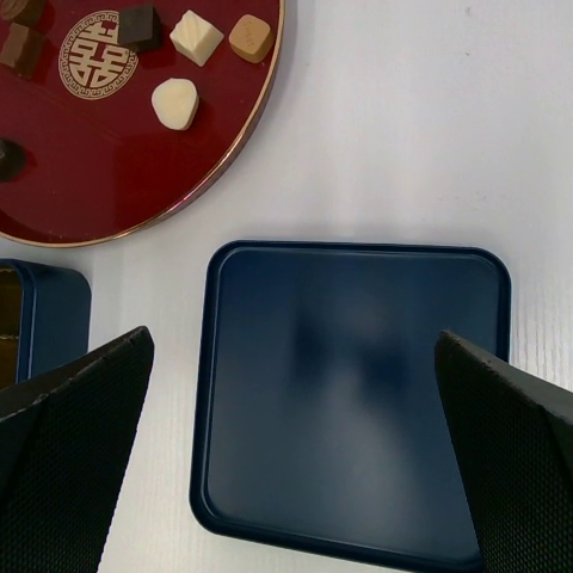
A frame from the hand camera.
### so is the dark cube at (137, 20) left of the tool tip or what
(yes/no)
yes

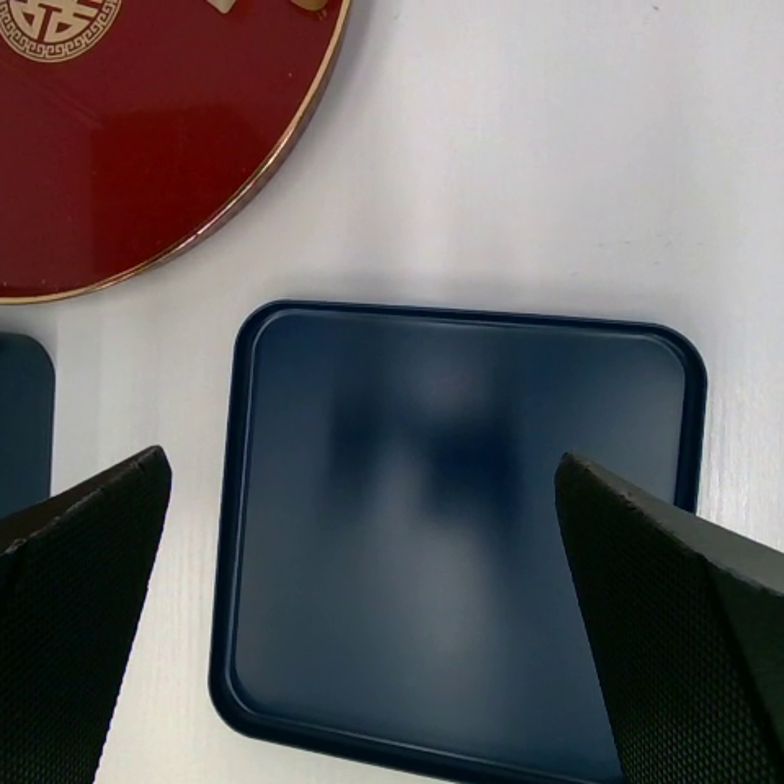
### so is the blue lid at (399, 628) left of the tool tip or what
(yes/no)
no

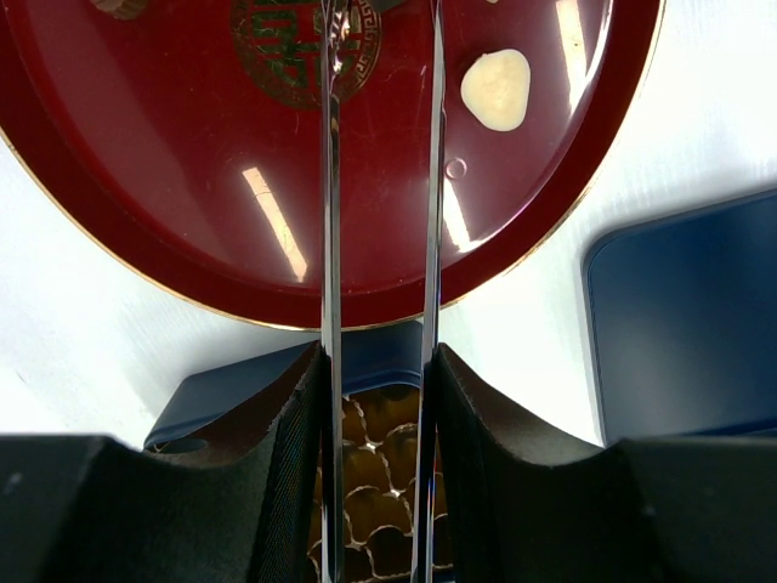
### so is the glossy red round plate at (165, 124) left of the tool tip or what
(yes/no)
yes

